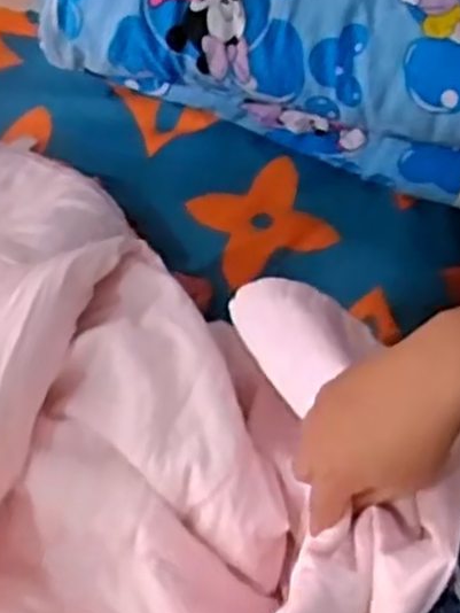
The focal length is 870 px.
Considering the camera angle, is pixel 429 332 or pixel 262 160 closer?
pixel 429 332

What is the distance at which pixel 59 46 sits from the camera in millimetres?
896

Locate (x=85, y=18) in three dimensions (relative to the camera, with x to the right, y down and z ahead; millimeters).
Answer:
(-149, -293, 861)

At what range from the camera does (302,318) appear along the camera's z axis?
62.8cm

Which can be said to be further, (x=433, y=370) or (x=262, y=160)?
(x=262, y=160)

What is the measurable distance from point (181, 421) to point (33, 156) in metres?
0.46

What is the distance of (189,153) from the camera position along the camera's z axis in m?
1.08

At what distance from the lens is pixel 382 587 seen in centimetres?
48.5

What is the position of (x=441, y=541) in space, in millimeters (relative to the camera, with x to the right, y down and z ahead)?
(110, 119, 479)

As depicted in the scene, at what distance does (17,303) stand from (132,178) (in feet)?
1.40

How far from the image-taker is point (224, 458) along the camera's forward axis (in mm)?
670

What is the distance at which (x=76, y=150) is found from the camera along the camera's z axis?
108.1 cm

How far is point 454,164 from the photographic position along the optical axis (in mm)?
956

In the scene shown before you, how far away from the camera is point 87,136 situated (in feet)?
3.55

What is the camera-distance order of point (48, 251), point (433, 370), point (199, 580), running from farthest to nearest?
point (48, 251), point (199, 580), point (433, 370)

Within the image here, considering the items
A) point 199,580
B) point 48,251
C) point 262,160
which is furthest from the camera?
point 262,160

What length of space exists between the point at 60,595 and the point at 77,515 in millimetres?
55

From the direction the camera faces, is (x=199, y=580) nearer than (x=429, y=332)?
No

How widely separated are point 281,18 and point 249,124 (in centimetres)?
23.2

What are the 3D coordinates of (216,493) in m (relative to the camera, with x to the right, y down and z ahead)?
(-0.009, 0.130, 0.663)

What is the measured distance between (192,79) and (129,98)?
193 mm

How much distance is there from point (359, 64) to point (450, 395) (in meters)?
0.48

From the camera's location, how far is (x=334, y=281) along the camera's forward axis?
0.99 meters
